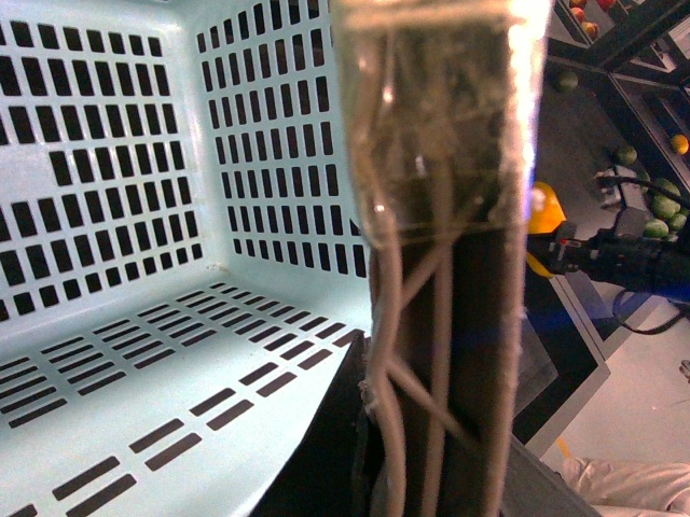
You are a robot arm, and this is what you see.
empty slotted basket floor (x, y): 163,367
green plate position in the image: Not found
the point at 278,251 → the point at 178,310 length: 8 centimeters
